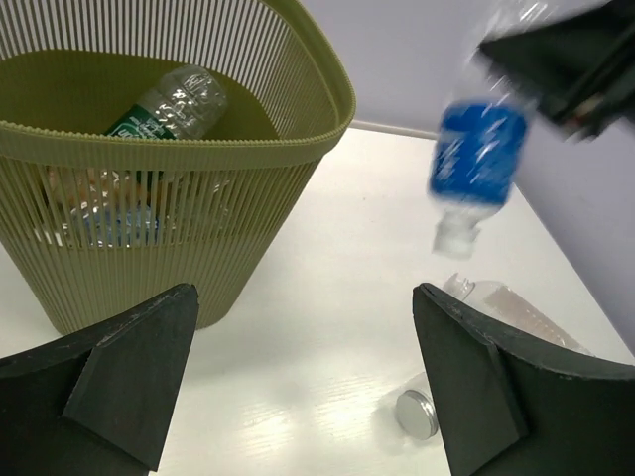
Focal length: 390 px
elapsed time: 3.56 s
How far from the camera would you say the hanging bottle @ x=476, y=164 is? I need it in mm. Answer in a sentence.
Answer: It's 255 millimeters away.
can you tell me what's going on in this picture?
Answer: a blurry bottle with a blue label is held upside down by something dark, next to an olive green bin with bottles in it, while more clear bottles lie on the white surface.
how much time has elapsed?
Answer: 3.56 seconds have elapsed.
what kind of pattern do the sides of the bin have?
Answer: narrow vertical slots
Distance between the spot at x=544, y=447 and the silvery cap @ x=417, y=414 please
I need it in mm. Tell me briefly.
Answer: About 397 millimeters, straight-line.
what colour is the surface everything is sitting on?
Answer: white
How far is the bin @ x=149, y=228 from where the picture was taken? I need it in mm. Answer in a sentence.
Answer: Its depth is about 242 millimeters.
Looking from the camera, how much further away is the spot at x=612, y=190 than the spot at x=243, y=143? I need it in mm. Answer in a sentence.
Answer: The spot at x=612, y=190 is farther by 587 millimeters.
